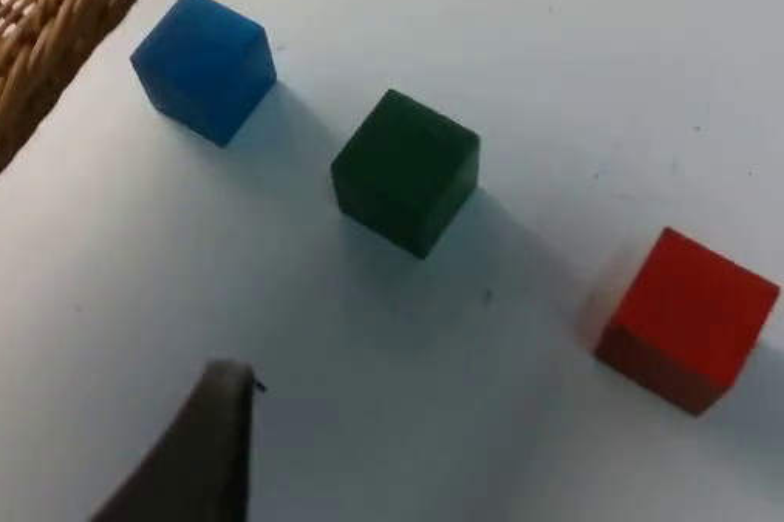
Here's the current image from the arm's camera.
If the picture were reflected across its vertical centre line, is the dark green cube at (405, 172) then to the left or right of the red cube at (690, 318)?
right

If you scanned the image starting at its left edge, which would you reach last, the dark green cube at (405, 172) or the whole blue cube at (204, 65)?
the dark green cube

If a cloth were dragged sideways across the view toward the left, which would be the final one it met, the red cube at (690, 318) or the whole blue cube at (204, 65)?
the whole blue cube

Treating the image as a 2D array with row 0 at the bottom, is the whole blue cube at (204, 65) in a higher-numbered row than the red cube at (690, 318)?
yes

